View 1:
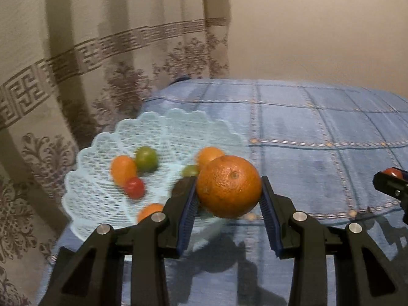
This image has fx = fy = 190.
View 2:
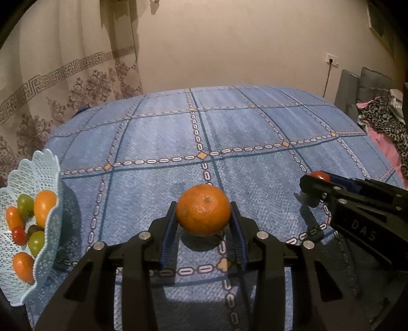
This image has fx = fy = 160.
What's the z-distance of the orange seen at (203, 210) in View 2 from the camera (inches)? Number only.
3.8
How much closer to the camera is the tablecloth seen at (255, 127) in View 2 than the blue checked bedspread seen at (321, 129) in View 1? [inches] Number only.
2.9
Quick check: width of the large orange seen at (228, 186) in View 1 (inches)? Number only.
1.5
